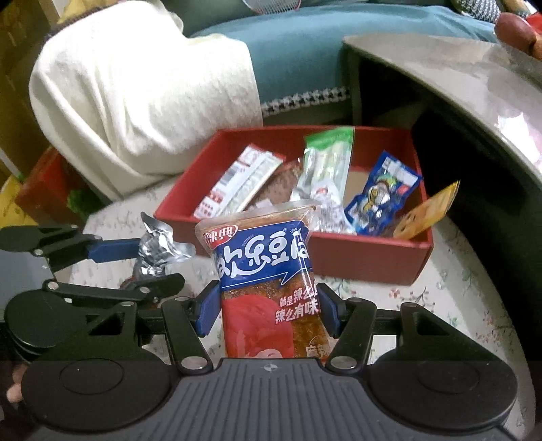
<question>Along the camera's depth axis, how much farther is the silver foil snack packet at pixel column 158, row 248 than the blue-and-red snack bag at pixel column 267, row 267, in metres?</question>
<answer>0.047</answer>
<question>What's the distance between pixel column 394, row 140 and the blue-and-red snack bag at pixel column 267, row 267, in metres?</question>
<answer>0.266</answer>
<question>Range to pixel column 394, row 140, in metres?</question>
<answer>0.291</answer>
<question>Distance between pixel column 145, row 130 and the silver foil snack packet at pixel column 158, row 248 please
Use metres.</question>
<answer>0.241</answer>
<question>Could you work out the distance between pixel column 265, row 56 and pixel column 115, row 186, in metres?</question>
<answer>0.348</answer>
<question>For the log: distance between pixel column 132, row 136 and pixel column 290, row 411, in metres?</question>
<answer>0.405</answer>
